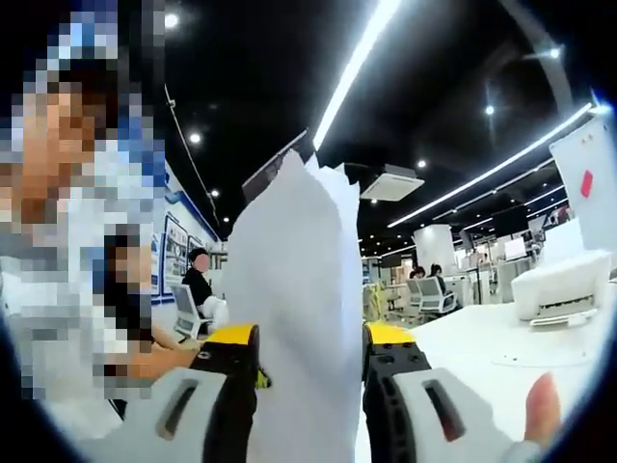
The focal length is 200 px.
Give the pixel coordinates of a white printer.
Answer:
(565, 284)

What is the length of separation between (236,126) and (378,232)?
4428mm

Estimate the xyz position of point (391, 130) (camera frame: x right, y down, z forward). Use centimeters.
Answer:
(113.1, -141.3, 235.2)

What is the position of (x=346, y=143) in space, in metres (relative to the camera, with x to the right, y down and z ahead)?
(0.530, -1.288, 2.646)

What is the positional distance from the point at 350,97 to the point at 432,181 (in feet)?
8.703

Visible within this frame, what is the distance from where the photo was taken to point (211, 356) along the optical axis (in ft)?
0.225

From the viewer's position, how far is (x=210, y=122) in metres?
2.036

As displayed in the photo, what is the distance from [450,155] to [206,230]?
5156 mm

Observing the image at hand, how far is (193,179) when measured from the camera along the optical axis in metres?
3.031

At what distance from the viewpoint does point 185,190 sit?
2917 mm

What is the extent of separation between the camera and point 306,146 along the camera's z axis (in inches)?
31.12

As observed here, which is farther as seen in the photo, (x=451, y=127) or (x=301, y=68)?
(x=451, y=127)

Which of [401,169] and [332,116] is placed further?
[401,169]

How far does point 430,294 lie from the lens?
8.585 feet

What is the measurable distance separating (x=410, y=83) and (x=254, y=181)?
204.3 cm

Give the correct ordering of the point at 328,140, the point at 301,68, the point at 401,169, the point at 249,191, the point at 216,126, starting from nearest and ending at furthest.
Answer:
1. the point at 249,191
2. the point at 301,68
3. the point at 216,126
4. the point at 328,140
5. the point at 401,169

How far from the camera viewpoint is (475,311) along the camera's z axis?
2.143ft

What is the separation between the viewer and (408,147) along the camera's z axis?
2.645 metres

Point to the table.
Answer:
[481, 347]
